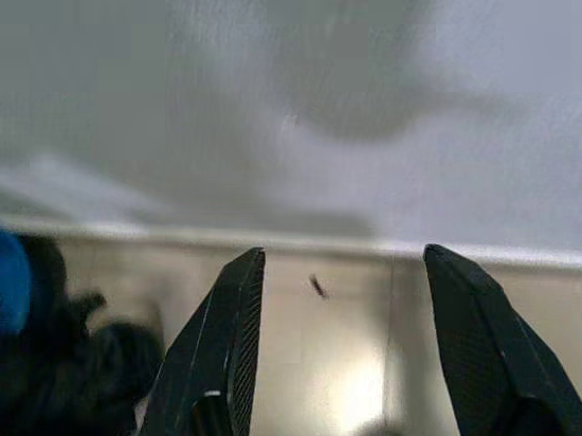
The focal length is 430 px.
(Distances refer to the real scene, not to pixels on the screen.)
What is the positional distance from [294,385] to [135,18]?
614 mm

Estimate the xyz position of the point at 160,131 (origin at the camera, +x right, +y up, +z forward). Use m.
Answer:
(-0.111, 0.074, 0.365)

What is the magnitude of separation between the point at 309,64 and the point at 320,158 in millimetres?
131

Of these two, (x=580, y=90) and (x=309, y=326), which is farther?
(x=309, y=326)

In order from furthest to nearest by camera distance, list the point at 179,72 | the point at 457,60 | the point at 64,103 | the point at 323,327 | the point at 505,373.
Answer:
the point at 323,327
the point at 64,103
the point at 179,72
the point at 457,60
the point at 505,373

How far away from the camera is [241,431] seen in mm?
81

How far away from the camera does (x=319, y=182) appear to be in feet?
1.423

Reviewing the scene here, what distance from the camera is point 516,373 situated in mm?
69

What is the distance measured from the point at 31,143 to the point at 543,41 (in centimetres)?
44.0

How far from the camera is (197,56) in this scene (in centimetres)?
25.9

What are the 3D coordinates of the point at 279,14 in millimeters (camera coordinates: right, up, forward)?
(-6, 105, 217)

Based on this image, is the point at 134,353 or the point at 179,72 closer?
the point at 179,72

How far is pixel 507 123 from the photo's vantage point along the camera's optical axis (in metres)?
0.287

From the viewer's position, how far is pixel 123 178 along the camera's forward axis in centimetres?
49.2

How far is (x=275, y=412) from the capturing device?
2.296 ft

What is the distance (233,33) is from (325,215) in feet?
1.072

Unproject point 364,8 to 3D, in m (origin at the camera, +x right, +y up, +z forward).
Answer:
(0.036, 0.102, 0.206)

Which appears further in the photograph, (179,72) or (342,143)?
(342,143)

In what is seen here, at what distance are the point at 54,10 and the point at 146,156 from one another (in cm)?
19.2

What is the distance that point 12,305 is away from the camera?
0.857 meters

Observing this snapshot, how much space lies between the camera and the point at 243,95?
11.57 inches

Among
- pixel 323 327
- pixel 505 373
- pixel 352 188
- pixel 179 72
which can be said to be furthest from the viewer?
pixel 323 327

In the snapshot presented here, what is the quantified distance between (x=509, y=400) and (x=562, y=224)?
1.577 ft
